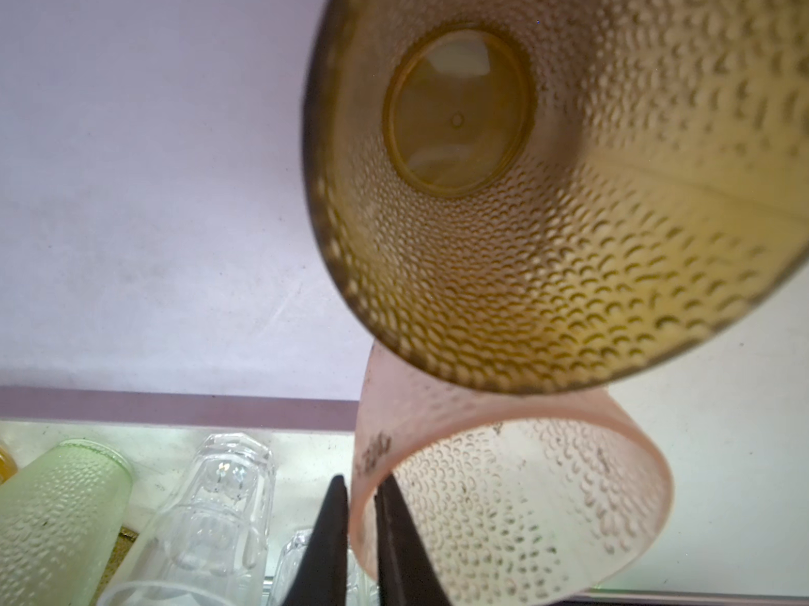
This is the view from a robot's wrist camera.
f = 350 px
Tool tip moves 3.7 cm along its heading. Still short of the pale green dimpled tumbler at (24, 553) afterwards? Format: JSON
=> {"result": false}
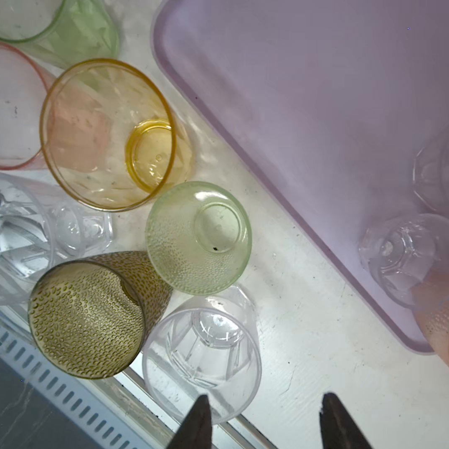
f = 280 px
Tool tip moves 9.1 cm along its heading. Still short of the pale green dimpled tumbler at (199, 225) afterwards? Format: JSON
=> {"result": true}
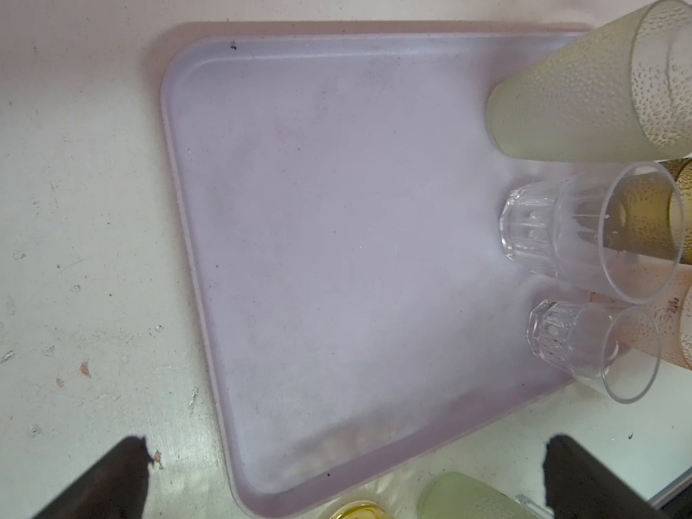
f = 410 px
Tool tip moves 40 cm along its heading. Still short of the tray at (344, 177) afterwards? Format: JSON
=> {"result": false}
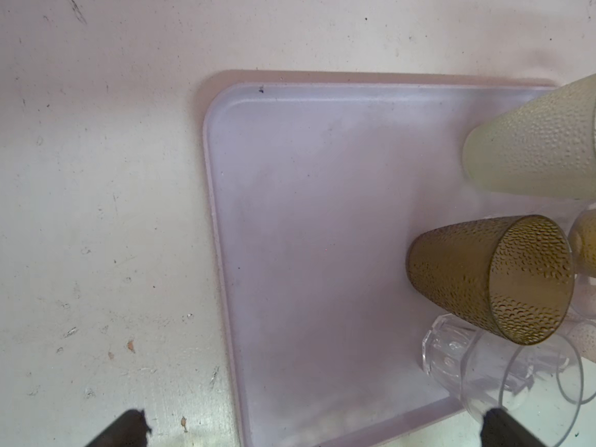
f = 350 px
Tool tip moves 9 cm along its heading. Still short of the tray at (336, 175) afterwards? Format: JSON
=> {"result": true}
